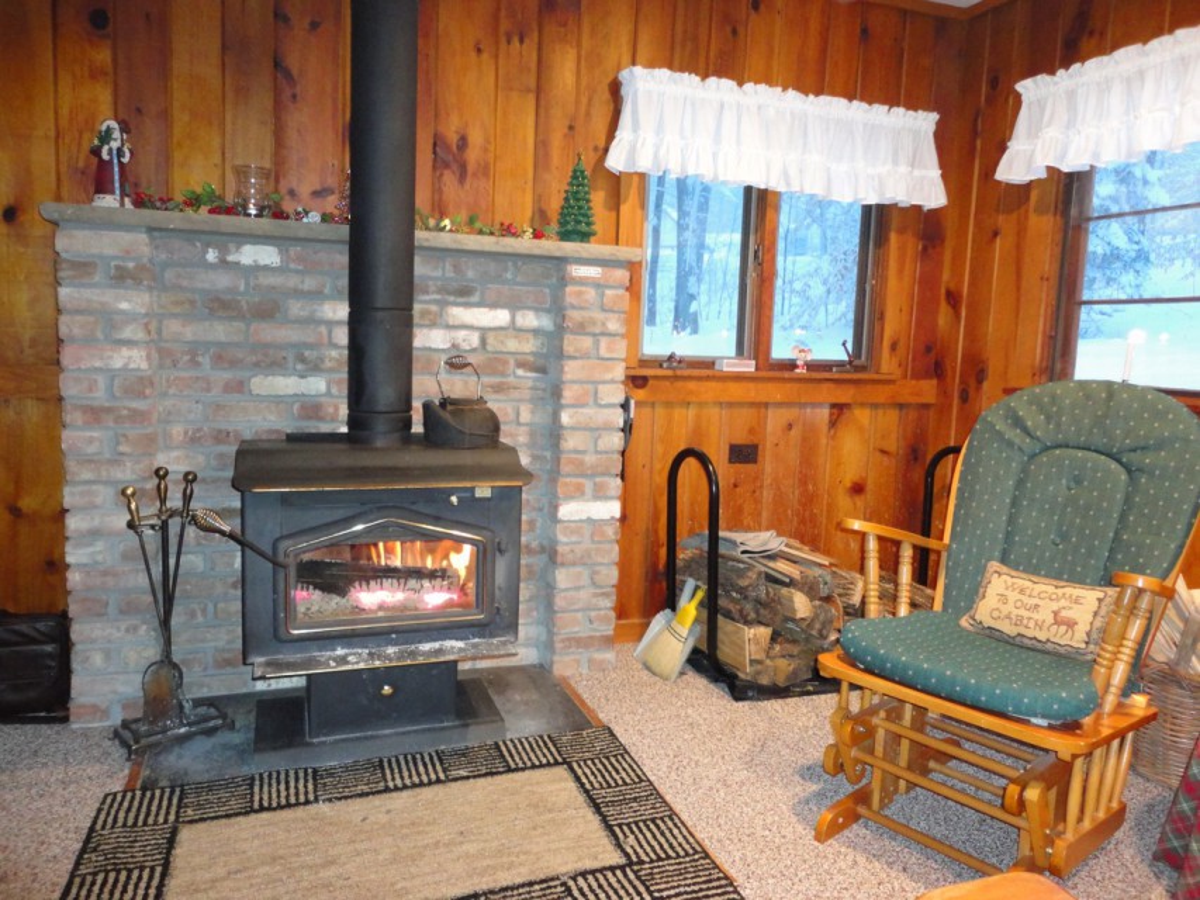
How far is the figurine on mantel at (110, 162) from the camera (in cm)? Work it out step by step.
Edges: (110, 118), (110, 206)
True size across the view ≈ 24.0 cm
Size in pixels = 206 - 118 = 88 px
Focal length ≈ 900 px
Depth = focal length × true size / size in pixels = 900 × 24.0 / 88 = 245.5 cm
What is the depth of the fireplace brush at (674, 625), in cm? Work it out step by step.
Edges: (698, 584), (651, 674)
True size across the view ≈ 34.3 cm
Size in pixels = √((698 - 651)² + (674 - 584)²) = 102 px
Depth = focal length × true size / size in pixels = 900 × 34.3 / 102 = 302.6 cm
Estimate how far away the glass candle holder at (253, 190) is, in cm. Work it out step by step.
Edges: (252, 164), (252, 217)
True size across the view ≈ 15.3 cm
Size in pixels = 217 - 164 = 53 px
Depth = focal length × true size / size in pixels = 900 × 15.3 / 53 = 259.8 cm
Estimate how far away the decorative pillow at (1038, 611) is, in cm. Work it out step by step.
Edges: (975, 598), (1104, 627)
True size across the view ≈ 31.9 cm
Size in pixels = √((1104 - 975)² + (627 - 598)²) = 132 px
Depth = focal length × true size / size in pixels = 900 × 31.9 / 132 = 217.5 cm
